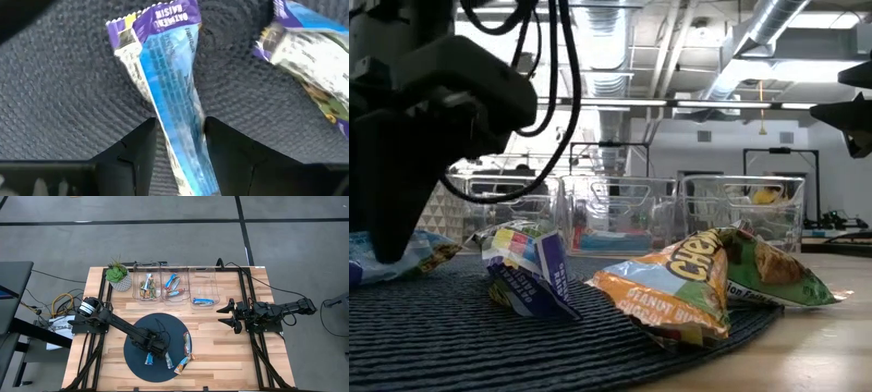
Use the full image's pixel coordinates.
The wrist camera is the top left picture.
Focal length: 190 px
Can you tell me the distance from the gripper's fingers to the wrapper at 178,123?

About 0.7 cm straight-line.

